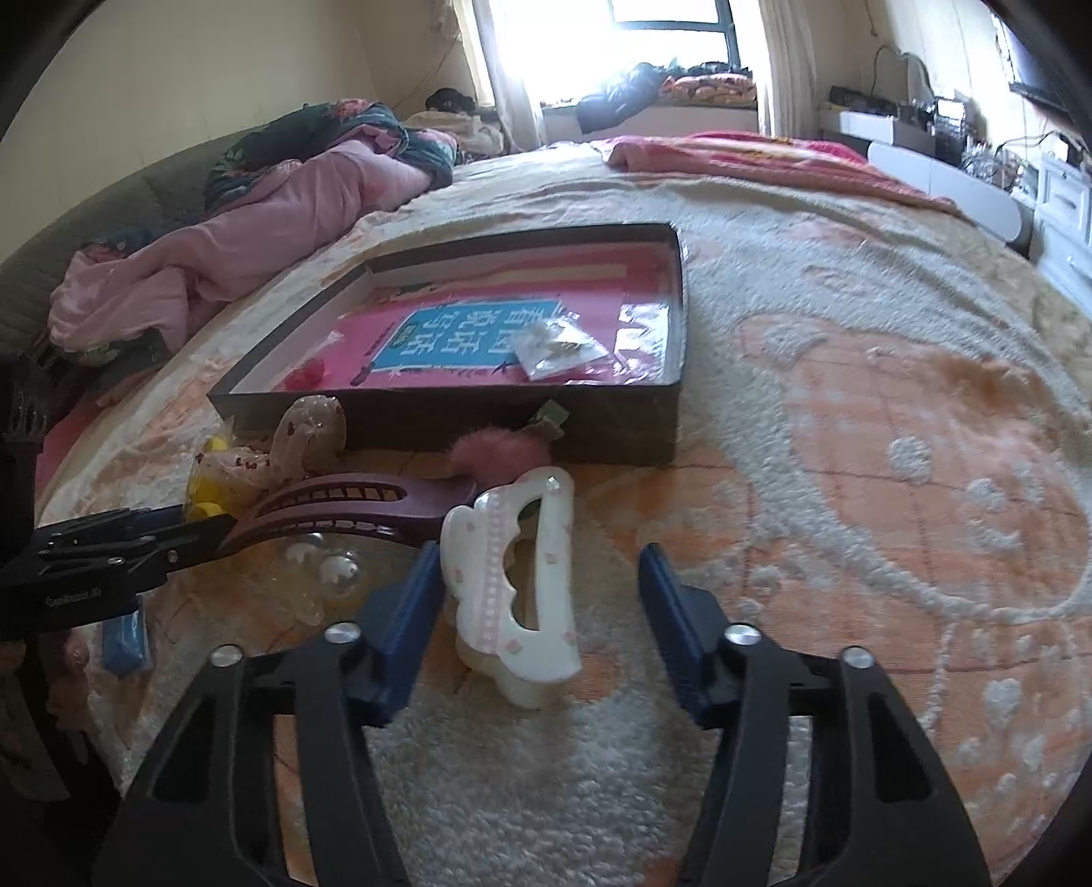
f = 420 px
If the pink pom-pom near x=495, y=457 and the blue card near x=468, y=333 were slid sideways until both sat on one line of sight from the camera, which would be hidden behind the other, the blue card near x=468, y=333 or the pink pom-pom?
Options: the blue card | the pink pom-pom
the blue card
Were both items moved onto the same ray from the camera without changing their distances, which would be the occluded one, the blue card near x=468, y=333 or the pink pom-pom?
Options: the blue card | the pink pom-pom
the blue card
